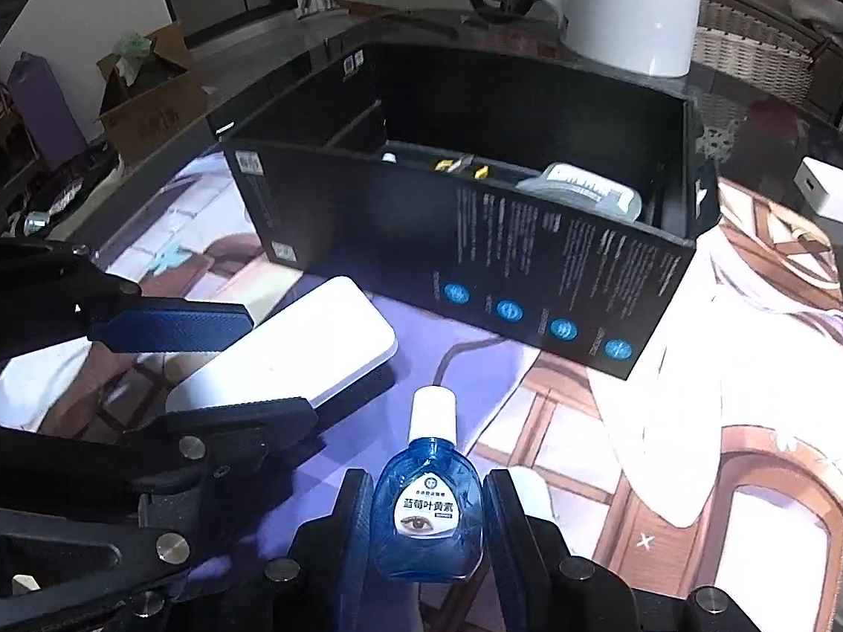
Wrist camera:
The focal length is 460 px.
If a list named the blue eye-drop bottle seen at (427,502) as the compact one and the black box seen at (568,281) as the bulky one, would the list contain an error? no
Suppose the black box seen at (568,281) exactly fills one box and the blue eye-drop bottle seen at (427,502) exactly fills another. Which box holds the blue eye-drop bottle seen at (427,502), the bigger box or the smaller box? the smaller box
